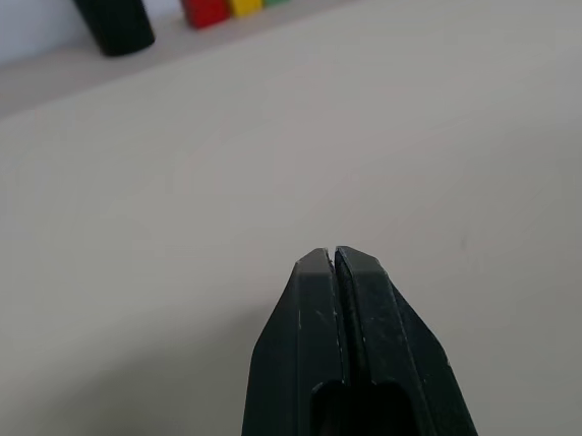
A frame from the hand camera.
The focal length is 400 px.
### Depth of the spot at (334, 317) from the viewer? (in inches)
That's 3 inches.

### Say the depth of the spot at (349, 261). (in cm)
Approximately 8 centimeters.

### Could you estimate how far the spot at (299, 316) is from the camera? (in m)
Estimated at 0.07 meters.

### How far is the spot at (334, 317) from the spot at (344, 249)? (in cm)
The distance is about 2 centimeters.

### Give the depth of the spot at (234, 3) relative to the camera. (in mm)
The camera is 461 millimeters from the spot at (234, 3).

